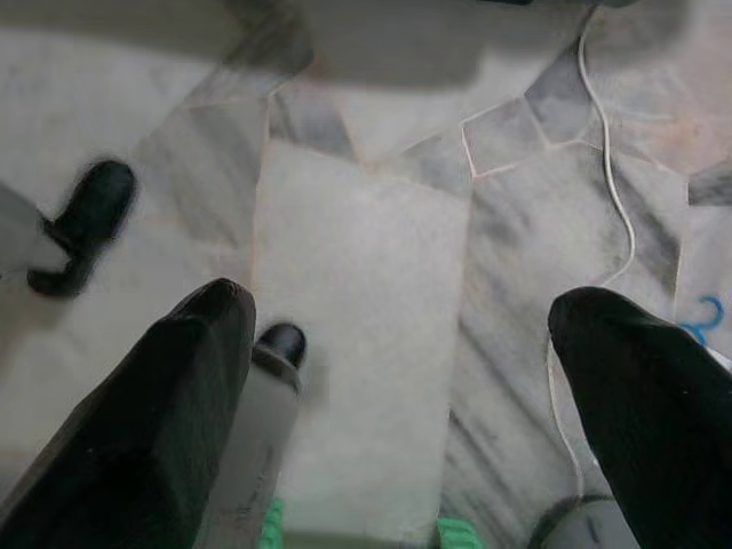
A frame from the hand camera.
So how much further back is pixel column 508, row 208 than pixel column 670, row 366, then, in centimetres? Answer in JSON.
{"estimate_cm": 61.6}
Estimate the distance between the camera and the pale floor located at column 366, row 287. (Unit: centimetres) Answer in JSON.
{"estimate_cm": 66.9}
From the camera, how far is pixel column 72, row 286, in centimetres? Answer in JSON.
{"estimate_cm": 62.2}
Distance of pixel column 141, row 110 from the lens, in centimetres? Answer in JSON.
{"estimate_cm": 64.1}
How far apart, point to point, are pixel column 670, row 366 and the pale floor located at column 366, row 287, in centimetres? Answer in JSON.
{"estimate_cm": 60.4}
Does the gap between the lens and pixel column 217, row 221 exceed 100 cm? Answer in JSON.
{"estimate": false}
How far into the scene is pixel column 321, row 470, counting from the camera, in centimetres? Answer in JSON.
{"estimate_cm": 67.6}
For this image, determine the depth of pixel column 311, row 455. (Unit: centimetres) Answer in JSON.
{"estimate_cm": 67.4}
